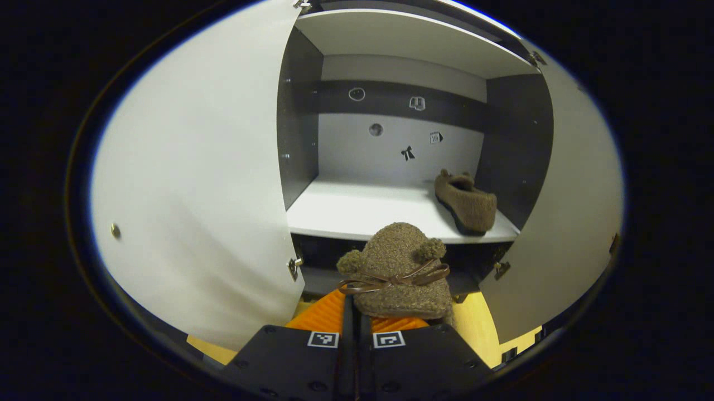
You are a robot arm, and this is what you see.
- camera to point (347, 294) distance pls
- roughly 0.114 meters
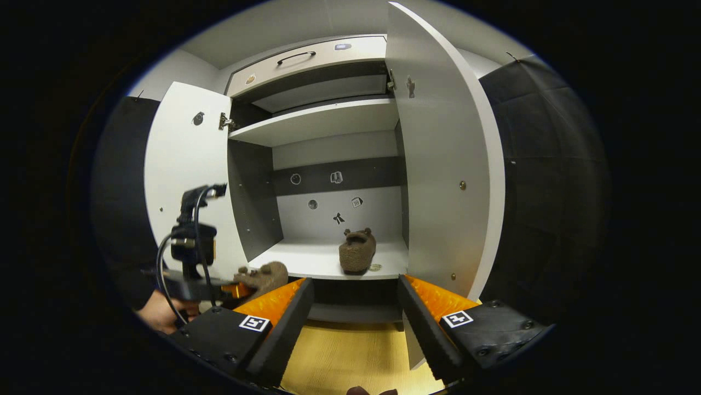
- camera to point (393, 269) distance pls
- roughly 0.409 meters
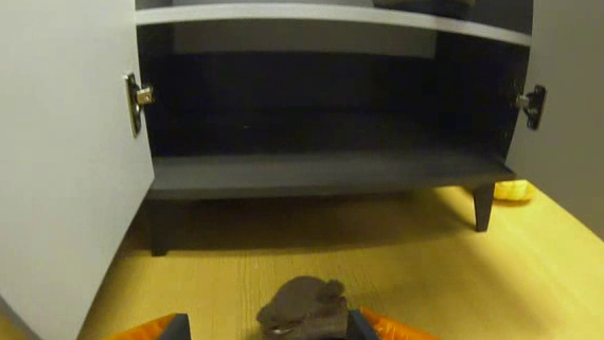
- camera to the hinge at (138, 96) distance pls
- roughly 0.281 meters
